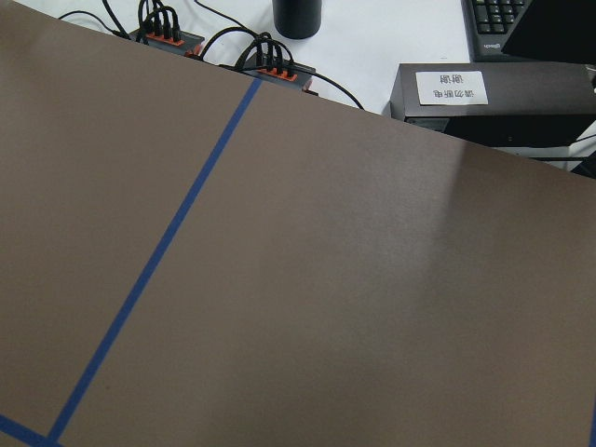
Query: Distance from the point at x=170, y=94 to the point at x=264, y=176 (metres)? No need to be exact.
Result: approx 0.15m
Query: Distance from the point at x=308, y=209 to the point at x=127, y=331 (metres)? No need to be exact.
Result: approx 0.20m
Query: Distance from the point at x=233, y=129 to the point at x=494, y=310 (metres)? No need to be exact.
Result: approx 0.31m
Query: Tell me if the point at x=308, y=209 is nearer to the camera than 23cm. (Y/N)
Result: N.
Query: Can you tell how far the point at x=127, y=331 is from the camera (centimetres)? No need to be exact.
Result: 38cm, roughly.
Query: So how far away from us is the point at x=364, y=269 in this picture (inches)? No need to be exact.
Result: I'd estimate 15in.
